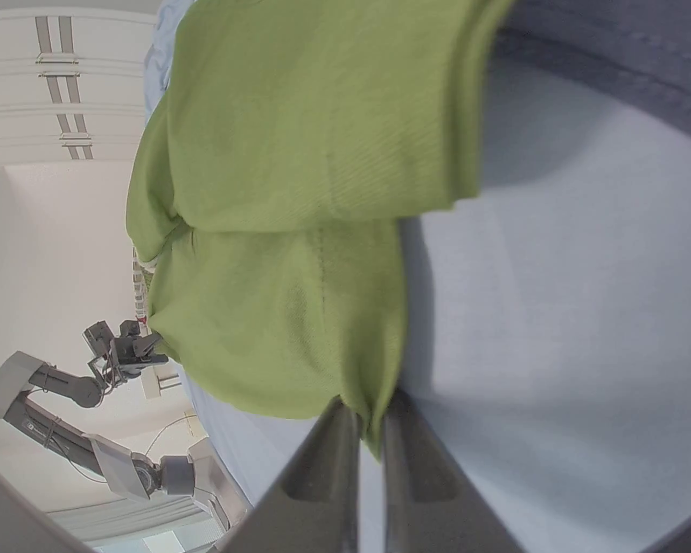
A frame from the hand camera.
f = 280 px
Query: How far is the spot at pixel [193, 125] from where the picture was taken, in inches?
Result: approx. 4.4 inches
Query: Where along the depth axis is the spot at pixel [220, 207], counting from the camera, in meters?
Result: approx. 0.114 meters
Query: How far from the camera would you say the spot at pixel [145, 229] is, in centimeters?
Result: approx. 23.7 centimeters
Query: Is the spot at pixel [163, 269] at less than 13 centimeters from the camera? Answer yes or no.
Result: no
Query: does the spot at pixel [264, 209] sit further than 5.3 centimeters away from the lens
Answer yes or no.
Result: yes
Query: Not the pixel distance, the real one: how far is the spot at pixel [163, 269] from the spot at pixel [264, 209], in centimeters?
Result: approx. 26.6 centimeters
